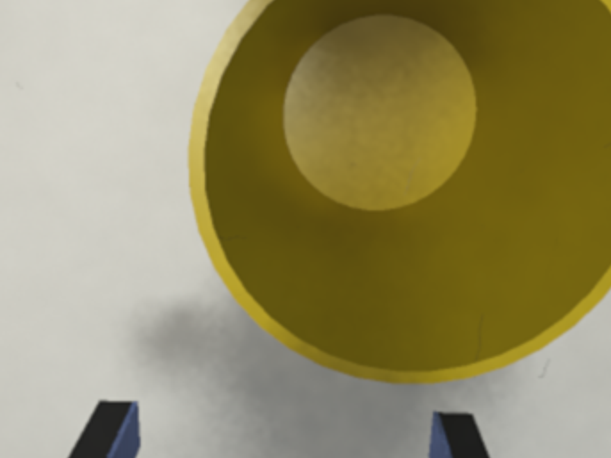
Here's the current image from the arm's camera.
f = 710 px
Looking at this photo, what's the depth of the spot at pixel <316, 154>?
Answer:
21.4 centimetres
In the actual world, the cup seen at <428, 154> is how far from the spot at pixel <296, 54>?
Answer:
5.1 centimetres
please estimate depth for the cup seen at <428, 154>
Answer:
21.4 centimetres
Which object lies further away from the lens, the spot at pixel <232, 159> or the spot at pixel <173, 245>?
Answer:
the spot at pixel <173, 245>
How far would I have to move to get from the spot at pixel <316, 154> to the spot at pixel <41, 97> in a straight line?
Answer:
8.4 centimetres
camera to the spot at pixel <296, 54> distance pls
Answer:
19.2 centimetres
Estimate the distance from the camera to the spot at pixel <430, 389>.
Answer:
24.1 centimetres
How far does the camera sit from the spot at pixel <102, 245>?
Answer:
22.5 centimetres
